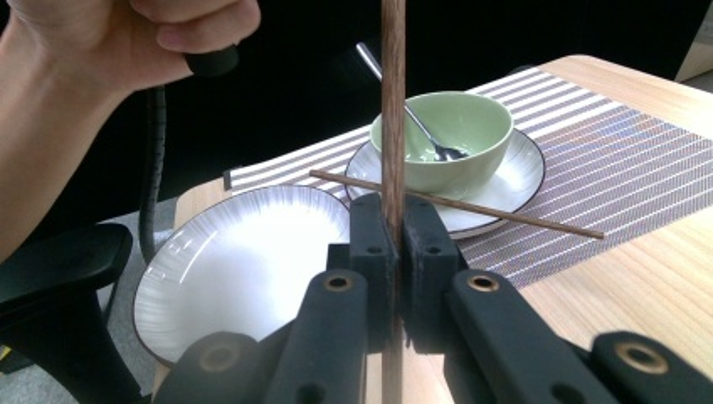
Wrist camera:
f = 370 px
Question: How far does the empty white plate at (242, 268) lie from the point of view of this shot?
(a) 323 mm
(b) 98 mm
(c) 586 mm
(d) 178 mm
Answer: (a)

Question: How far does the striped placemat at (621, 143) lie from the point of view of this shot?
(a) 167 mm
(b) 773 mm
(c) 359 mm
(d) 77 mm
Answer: (c)

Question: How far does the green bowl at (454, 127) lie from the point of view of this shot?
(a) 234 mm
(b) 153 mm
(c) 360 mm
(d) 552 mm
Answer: (c)

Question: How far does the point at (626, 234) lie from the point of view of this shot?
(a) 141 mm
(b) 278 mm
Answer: (b)

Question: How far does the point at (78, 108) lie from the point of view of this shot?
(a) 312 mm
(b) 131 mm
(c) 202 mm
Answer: (c)

